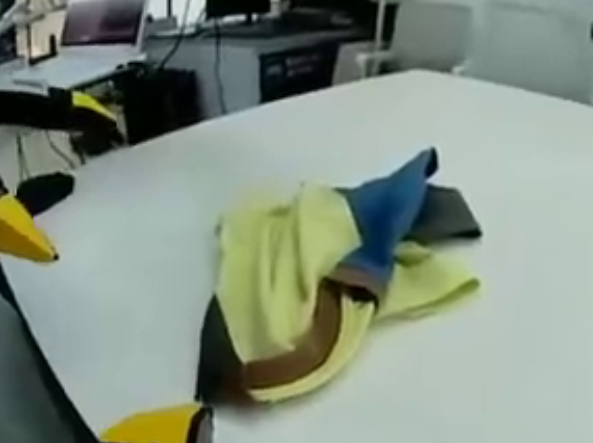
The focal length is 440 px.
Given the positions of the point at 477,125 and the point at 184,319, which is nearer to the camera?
the point at 184,319

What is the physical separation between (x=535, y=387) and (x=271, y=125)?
612mm

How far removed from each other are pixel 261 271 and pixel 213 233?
0.13 meters

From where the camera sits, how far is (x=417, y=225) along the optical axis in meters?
0.39

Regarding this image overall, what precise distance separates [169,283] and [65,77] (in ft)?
1.60

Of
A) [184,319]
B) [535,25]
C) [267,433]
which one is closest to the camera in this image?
[267,433]

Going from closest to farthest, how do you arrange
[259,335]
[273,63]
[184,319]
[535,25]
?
[259,335] < [184,319] < [535,25] < [273,63]

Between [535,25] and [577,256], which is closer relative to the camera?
[577,256]

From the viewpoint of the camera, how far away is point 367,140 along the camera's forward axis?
0.67 m

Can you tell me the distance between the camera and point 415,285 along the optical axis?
32.1 cm

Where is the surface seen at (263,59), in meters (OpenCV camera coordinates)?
(-0.215, -0.865, 2.286)

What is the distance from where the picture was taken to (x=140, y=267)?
0.39m

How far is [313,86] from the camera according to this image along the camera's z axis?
8.422ft

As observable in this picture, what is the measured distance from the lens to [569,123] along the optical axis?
2.541ft

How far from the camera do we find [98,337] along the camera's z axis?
31.3 centimetres

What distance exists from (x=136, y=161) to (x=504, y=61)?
1383 mm

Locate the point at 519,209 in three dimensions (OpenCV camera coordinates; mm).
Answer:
(249, -14, 450)

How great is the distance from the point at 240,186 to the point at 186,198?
69 mm

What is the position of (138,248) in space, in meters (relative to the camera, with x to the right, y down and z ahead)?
(-0.161, 0.026, 0.423)

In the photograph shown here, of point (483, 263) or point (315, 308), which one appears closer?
point (315, 308)

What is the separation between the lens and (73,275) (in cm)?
38.6

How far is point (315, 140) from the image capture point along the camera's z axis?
2.216 ft

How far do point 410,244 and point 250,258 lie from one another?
0.459ft
